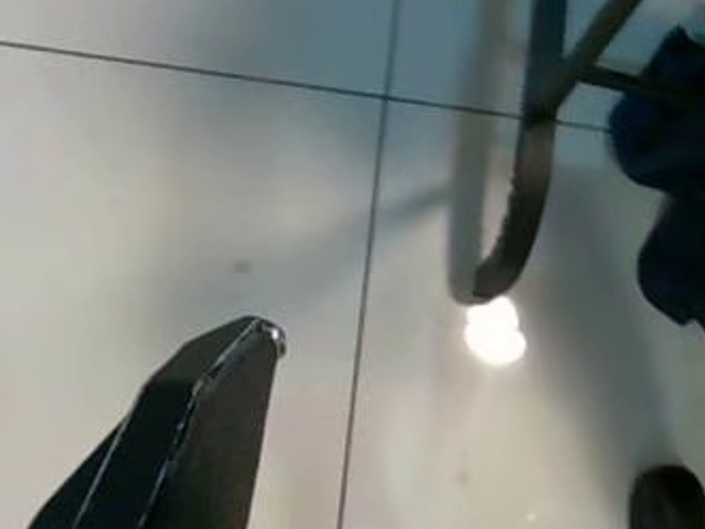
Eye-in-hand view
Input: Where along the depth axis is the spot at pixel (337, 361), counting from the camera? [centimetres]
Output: 63.8 centimetres.
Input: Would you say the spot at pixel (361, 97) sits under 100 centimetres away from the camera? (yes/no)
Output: Yes.
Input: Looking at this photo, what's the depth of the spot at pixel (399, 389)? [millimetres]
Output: 638 millimetres.
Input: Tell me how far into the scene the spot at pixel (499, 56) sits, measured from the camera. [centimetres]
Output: 67.9 centimetres.
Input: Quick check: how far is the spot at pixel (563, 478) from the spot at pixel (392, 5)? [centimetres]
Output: 39.1 centimetres.
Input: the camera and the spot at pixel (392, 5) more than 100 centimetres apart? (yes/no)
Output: No.
